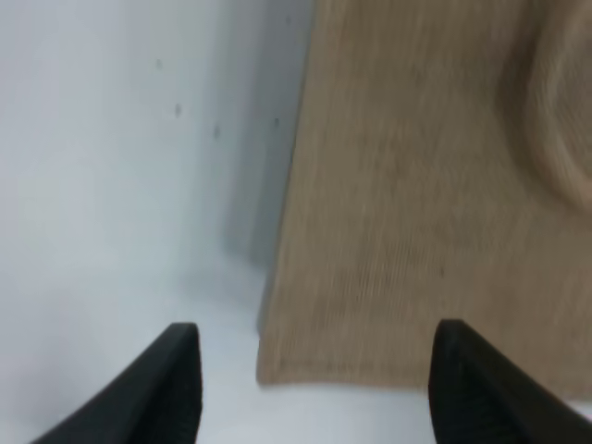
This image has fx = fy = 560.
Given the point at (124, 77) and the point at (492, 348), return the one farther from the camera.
The point at (124, 77), by depth.
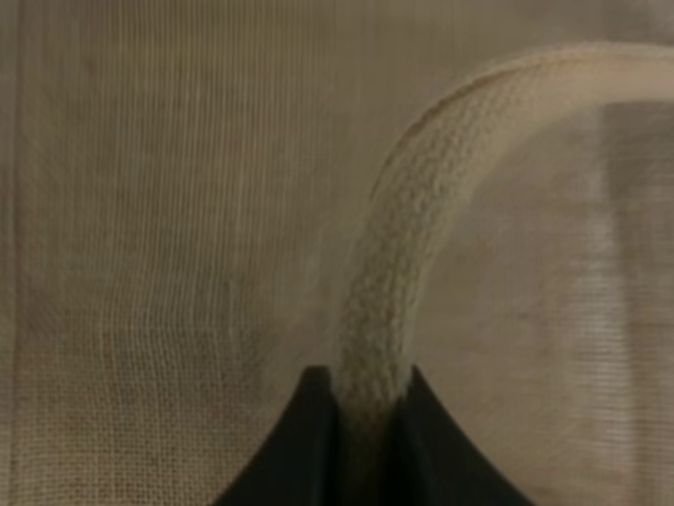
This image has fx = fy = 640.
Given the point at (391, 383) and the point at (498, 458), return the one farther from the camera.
The point at (498, 458), by depth.
